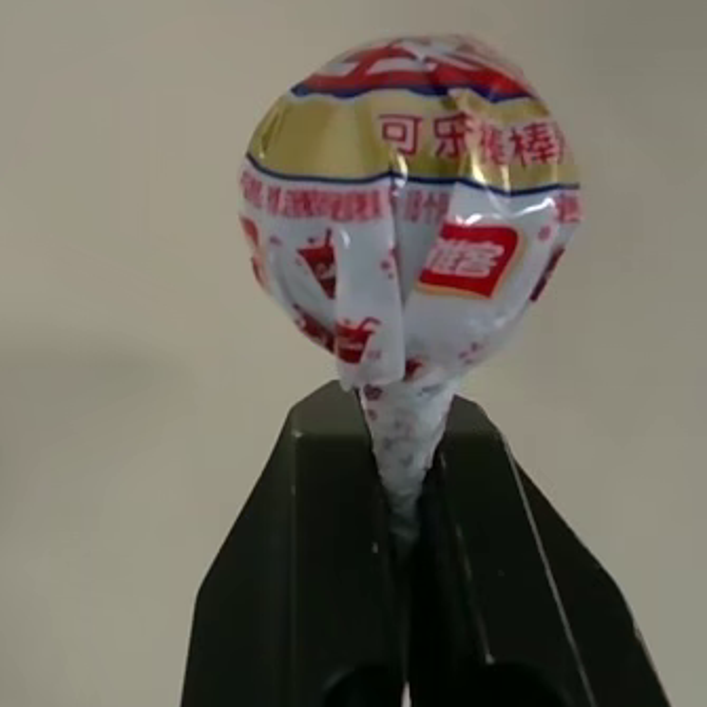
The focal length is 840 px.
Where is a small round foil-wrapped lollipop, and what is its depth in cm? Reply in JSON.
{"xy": [410, 203], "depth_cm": 6.6}
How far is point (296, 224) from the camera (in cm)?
6.9
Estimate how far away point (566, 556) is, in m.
0.067
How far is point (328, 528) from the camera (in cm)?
6.5
